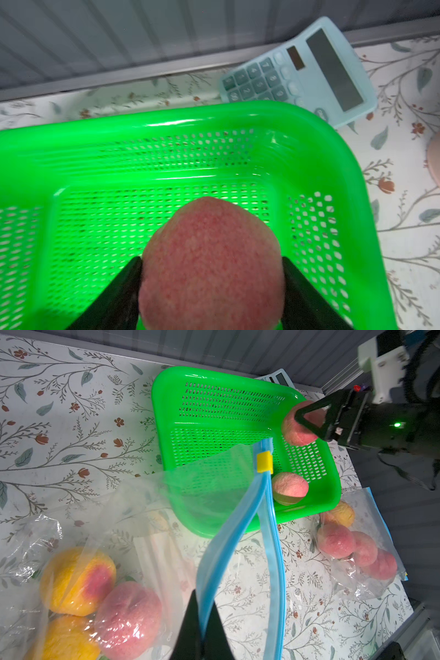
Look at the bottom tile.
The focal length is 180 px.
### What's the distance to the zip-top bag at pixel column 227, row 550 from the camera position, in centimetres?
Depth: 8.1 cm.

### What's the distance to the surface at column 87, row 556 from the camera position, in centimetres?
Depth: 21.5 cm.

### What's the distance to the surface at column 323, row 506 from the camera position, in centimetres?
Depth: 38.3 cm.

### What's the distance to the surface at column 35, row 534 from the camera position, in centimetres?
Depth: 22.5 cm.

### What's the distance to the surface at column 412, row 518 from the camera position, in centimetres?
Depth: 61.6 cm.

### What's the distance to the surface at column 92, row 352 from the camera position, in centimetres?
Depth: 33.0 cm.

